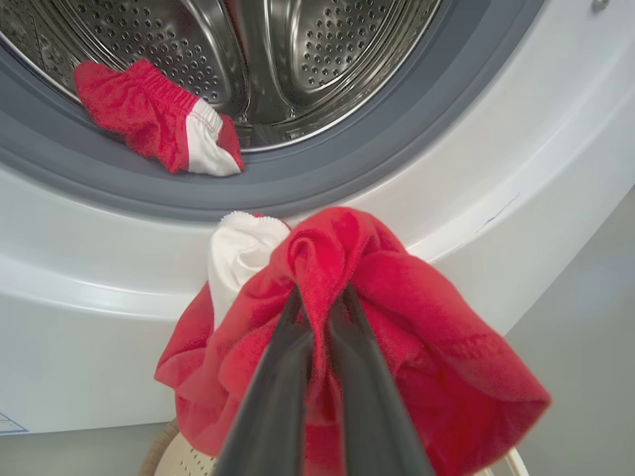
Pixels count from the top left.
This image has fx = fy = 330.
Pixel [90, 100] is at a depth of twenty centimetres.
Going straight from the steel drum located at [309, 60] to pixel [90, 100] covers thirty-two centimetres.
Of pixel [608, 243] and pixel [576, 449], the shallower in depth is pixel [576, 449].
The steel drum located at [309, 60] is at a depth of forty-five centimetres.
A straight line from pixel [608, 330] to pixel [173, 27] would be eighty-six centimetres long.
